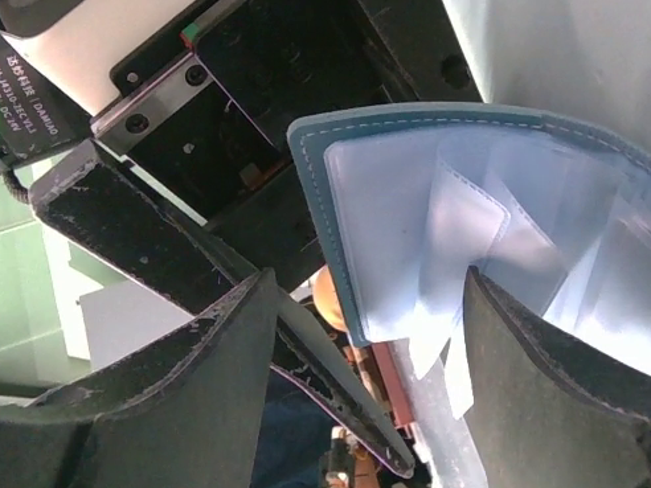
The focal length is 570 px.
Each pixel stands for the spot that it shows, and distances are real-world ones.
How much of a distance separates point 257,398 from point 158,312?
2.09 metres

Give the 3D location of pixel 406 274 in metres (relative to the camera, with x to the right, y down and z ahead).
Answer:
(0.022, 0.008, 0.153)

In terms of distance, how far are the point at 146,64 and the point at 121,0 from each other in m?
0.02

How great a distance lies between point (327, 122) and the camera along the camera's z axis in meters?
0.13

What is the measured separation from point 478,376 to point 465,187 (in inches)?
1.70

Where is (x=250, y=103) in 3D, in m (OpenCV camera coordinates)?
(-0.019, -0.037, 0.151)

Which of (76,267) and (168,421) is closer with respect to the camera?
(168,421)

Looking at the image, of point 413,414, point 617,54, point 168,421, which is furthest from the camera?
point 413,414

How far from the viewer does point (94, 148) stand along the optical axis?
138mm

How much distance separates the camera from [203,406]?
8.9cm

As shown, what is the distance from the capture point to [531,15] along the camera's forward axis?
0.488ft

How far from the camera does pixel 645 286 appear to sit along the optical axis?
0.424 ft

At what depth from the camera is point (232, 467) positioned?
0.355ft

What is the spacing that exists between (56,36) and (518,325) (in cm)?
11.9

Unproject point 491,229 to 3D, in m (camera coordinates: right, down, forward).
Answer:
(0.040, -0.004, 0.135)

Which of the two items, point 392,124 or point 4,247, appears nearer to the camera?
point 392,124

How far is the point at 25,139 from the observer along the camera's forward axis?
0.676ft

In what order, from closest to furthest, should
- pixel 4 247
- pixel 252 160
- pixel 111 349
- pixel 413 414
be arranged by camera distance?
pixel 252 160
pixel 413 414
pixel 4 247
pixel 111 349

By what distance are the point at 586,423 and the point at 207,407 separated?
0.180 ft

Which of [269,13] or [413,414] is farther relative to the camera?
[413,414]

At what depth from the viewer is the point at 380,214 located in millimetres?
140

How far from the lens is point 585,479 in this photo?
0.07m

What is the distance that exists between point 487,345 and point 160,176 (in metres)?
0.10
